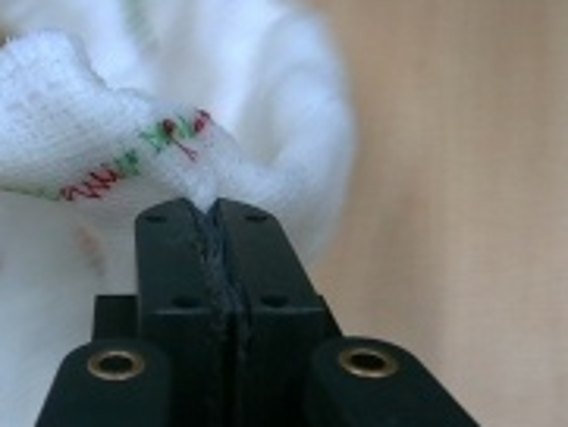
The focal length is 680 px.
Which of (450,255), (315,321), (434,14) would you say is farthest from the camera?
(434,14)

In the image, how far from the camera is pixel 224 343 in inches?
3.49

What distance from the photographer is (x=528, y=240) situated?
210 mm

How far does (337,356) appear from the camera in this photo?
8.1 cm

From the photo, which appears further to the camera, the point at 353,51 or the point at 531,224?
the point at 353,51

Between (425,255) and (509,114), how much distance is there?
0.061 metres

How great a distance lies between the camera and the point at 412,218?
214mm

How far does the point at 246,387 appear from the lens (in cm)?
8.5

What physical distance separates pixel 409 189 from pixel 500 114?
4.2 cm

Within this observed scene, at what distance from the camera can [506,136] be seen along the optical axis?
23.2 centimetres

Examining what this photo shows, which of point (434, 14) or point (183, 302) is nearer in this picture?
point (183, 302)

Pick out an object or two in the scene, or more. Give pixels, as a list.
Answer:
- cloth [23, 120]

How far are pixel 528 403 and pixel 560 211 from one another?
0.200 ft

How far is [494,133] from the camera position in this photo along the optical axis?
0.232 metres

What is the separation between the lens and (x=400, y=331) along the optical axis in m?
0.193

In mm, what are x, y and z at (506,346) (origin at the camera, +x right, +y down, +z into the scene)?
(58, 36, 192)

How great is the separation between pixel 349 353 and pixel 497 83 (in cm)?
18.2

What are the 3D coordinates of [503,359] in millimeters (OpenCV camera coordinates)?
(56, 39, 190)
